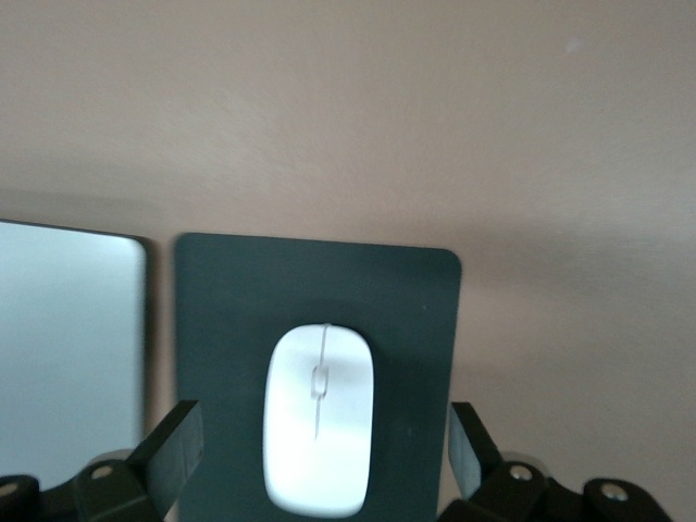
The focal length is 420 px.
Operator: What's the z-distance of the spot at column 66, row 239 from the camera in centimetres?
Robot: 22.7 cm
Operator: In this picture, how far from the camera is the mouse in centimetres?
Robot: 22.1 cm
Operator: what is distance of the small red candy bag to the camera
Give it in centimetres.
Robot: Can't see any small red candy bag
